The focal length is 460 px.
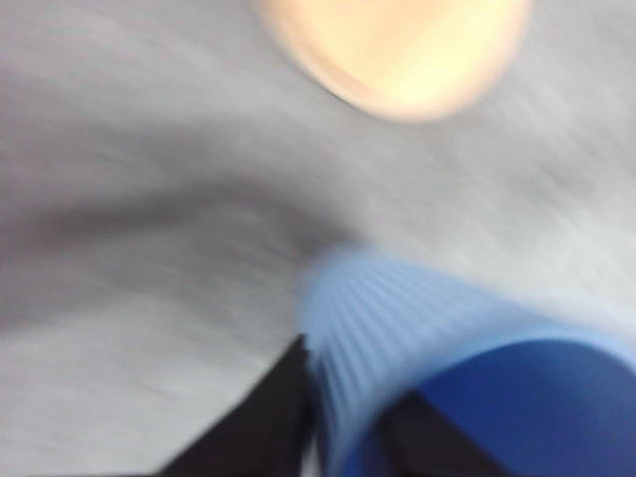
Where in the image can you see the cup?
[451,369]

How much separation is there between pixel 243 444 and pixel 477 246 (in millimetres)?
207

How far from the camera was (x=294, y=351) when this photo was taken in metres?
0.11

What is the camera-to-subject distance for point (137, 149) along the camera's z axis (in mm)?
159

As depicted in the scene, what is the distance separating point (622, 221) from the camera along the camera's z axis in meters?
0.33

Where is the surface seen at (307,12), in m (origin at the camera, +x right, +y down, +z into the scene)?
(-0.004, -0.084, 0.172)

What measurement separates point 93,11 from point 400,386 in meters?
0.14

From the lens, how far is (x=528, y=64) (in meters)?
0.26

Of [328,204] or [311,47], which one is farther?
[328,204]

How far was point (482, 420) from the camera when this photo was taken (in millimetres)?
139

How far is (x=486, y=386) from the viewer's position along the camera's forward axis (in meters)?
0.14

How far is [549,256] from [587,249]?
1.76 inches

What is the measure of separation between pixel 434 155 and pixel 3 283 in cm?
18.5

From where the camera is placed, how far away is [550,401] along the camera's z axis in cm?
13.2

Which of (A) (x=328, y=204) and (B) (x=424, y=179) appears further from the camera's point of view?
(B) (x=424, y=179)

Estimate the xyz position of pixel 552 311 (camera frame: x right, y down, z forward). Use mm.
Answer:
(153, 48, 299)

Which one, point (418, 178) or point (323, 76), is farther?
point (418, 178)

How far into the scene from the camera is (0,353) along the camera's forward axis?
0.14 meters
